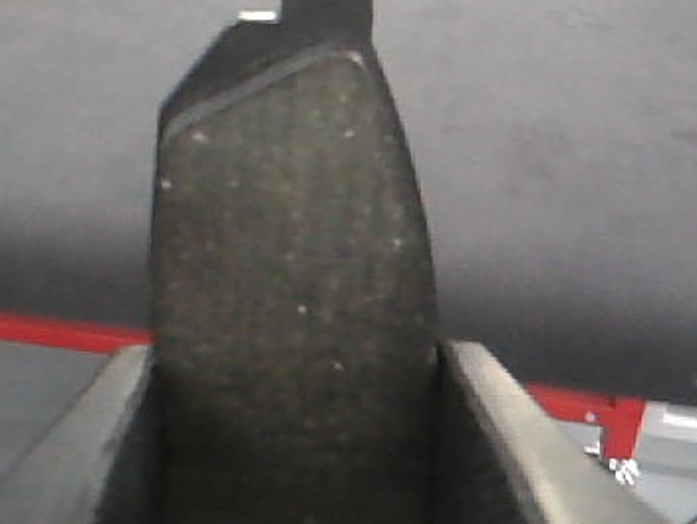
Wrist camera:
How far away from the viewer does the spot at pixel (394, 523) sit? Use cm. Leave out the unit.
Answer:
12.4
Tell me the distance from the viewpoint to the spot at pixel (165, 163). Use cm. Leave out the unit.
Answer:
11.4
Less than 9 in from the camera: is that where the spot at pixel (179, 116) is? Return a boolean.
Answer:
True
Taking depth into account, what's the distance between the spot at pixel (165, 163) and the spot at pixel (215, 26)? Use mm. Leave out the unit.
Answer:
748
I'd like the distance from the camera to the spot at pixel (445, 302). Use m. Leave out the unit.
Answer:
0.584
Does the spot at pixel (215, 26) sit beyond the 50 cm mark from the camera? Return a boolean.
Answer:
True
